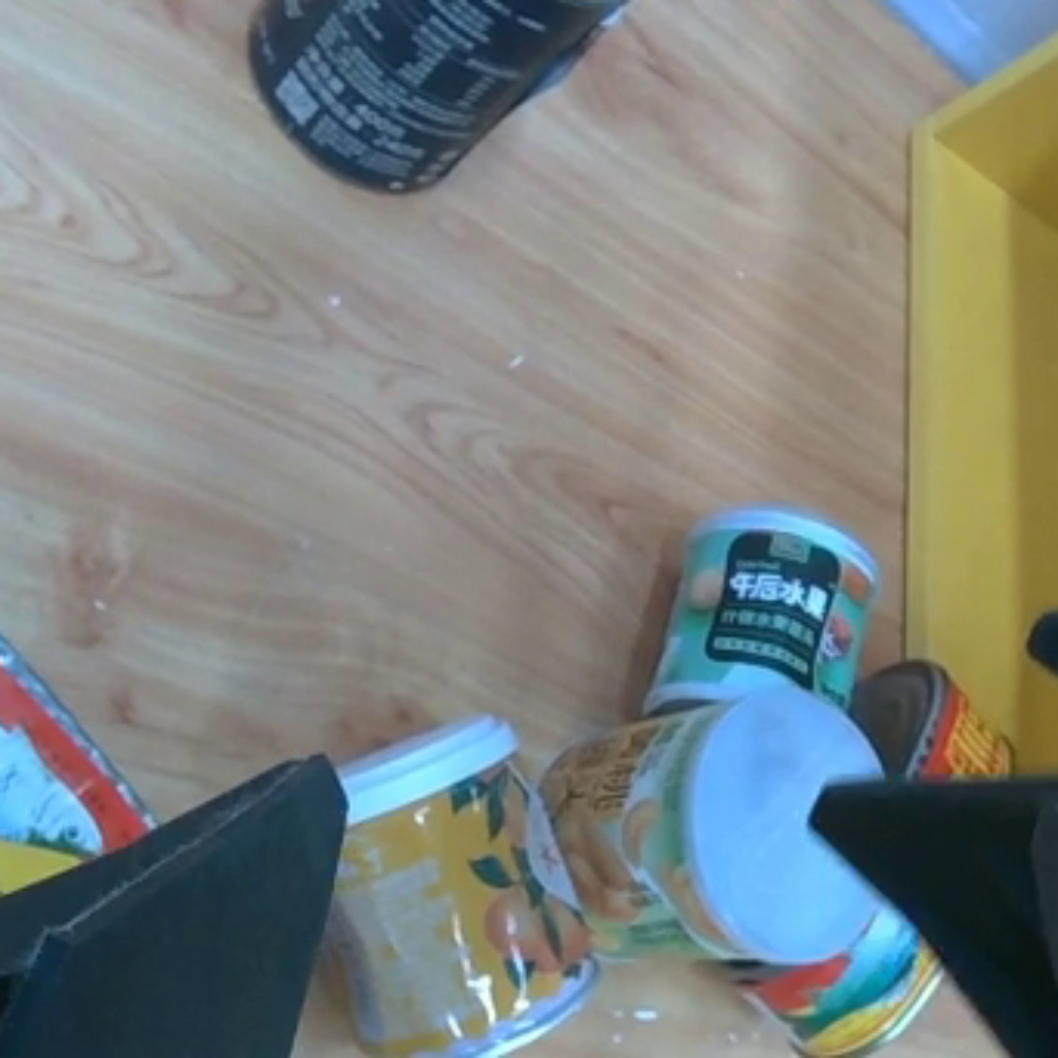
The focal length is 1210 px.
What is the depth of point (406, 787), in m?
0.282
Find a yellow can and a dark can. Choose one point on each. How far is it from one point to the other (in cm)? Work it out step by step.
Yellow can: at (462, 935), depth: about 28.4 cm
Dark can: at (412, 23), depth: about 31.4 cm
Gap in the image plane: about 23.2 cm
Depth gap = 31.4 - 28.4 = 3.0 cm
Straight-line distance = sqrt(gap in the image plane^2 + depth gap^2) = sqrt(23.2^2 + 3.0^2) = 23.4 cm
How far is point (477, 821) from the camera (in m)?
0.289
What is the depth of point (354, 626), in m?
0.350
